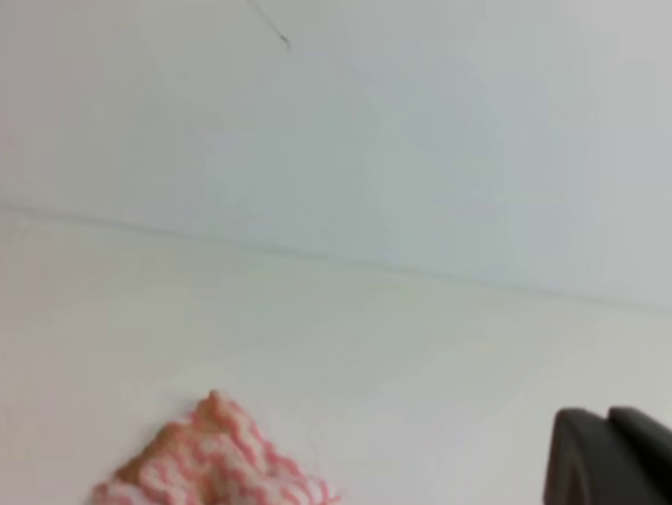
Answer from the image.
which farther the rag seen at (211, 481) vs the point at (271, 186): the point at (271, 186)
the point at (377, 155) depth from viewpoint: 60 centimetres
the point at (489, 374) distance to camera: 53 centimetres
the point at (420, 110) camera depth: 58 centimetres
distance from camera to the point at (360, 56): 56 centimetres
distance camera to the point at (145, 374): 48 centimetres
